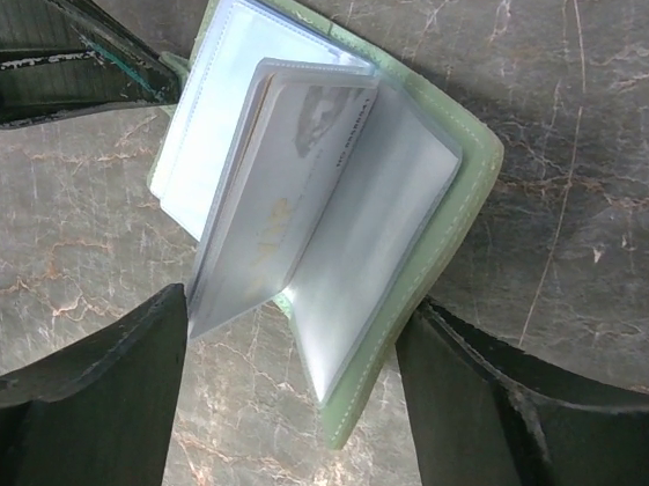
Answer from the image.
Is the gripper lined up with the green cover at x=450, y=223 to within 0.89 inches? -> No
